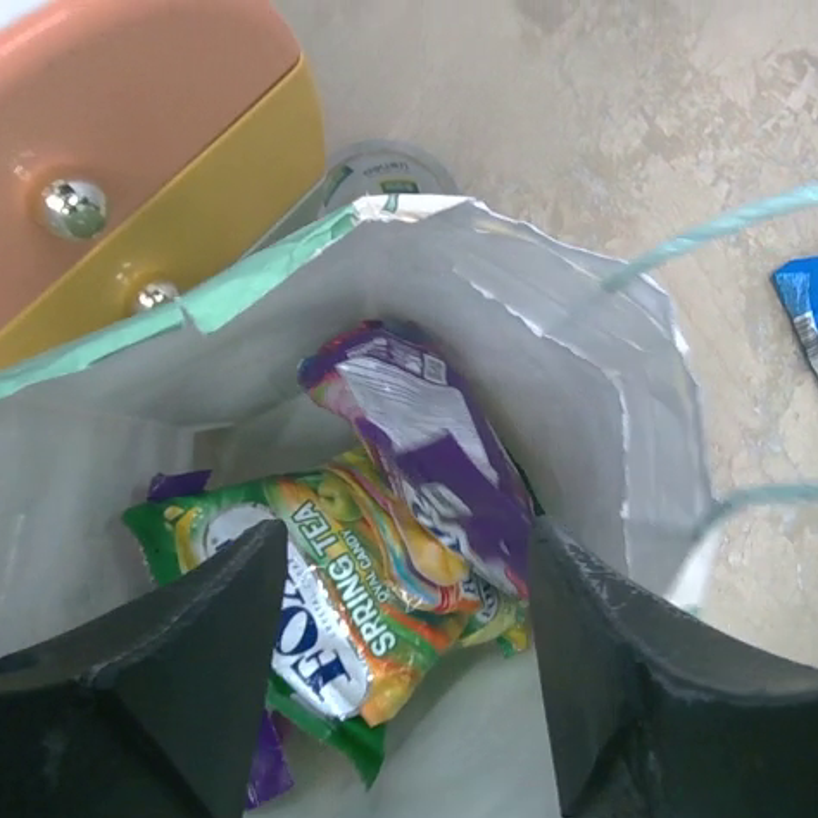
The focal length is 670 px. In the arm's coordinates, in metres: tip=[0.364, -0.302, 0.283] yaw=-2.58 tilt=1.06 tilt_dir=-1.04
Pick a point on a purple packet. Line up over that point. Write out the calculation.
Purple packet: at (378, 375)
Spot straight below the gripper: (402, 554)
Offset right in the picture ≈ -0.010 m
Offset up in the picture ≈ 0.064 m
Picture right, in the arm's axes = (cos(yaw), sin(yaw)) = (cos(-2.58), sin(-2.58)) = (-0.846, -0.533)
Picture up, in the arm's axes = (-sin(yaw), cos(yaw)) = (0.533, -0.846)
Move = offset right × picture right + offset up × picture up = -0.010 × (-0.846, -0.533) + 0.064 × (0.533, -0.846) = (0.043, -0.049) m
New position = tip + move = (0.364, -0.302) + (0.043, -0.049) = (0.407, -0.351) m
Distance to move = √(0.043² + (-0.049)²) = 0.065 m
Lined up before moving (within 0.02 m)? 0.065 ≥ 0.02, so no
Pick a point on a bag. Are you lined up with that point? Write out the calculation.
Bag: at (26, 461)
Spot straight below the gripper: (402, 554)
Offset right in the picture ≈ -0.110 m
Offset up in the picture ≈ 0.023 m
Picture right, in the arm's axes = (cos(yaw), sin(yaw)) = (cos(-2.58), sin(-2.58)) = (-0.846, -0.533)
Picture up, in the arm's axes = (-sin(yaw), cos(yaw)) = (0.533, -0.846)
Move = offset right × picture right + offset up × picture up = -0.110 × (-0.846, -0.533) + 0.023 × (0.533, -0.846) = (0.105, 0.039) m
New position = tip + move = (0.364, -0.302) + (0.105, 0.039) = (0.469, -0.263) m
Distance to move = √(0.105² + 0.039²) = 0.112 m
Lined up (within 0.02 m)? 0.112 ≥ 0.02, so no
